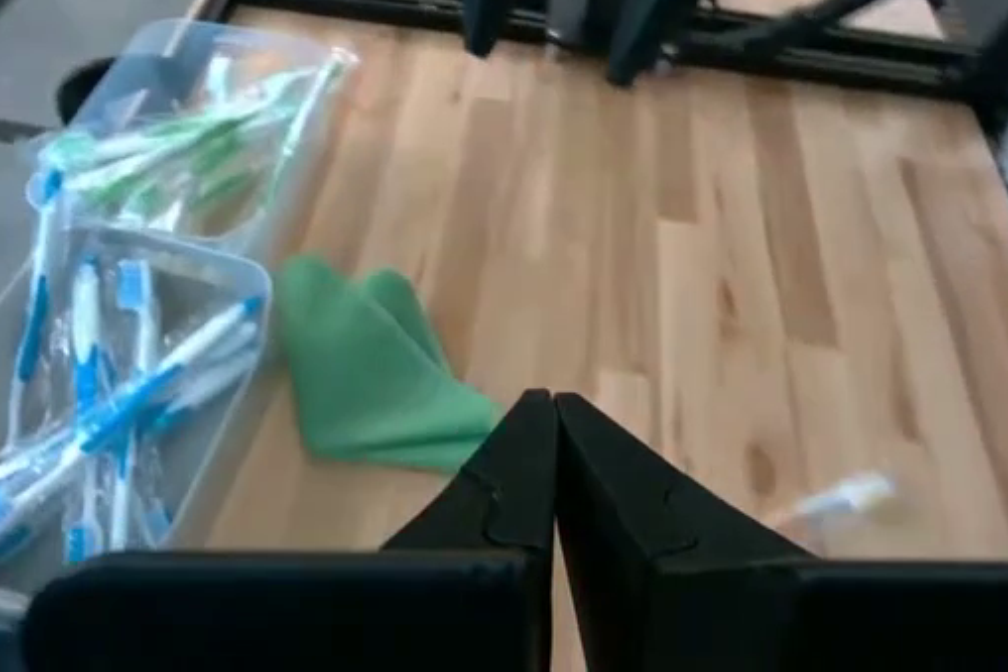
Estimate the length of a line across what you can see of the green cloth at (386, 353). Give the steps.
True span: about 12.6 cm
Edges: (374, 461), (396, 272)
Span in the image = sqrt((396 - 374)^2 + (461 - 272)^2) = 190 px
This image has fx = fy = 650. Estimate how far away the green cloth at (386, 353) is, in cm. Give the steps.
Distance from the camera = focal length * true span / span in the image = 650 * 12.6 / 190 = 43.1 cm
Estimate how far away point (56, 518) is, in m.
0.317
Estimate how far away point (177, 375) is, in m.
0.349
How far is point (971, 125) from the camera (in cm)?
62.3
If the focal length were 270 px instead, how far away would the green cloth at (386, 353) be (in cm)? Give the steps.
Distance from the camera = focal length * true span / span in the image = 270 * 12.6 / 190 = 17.9 cm
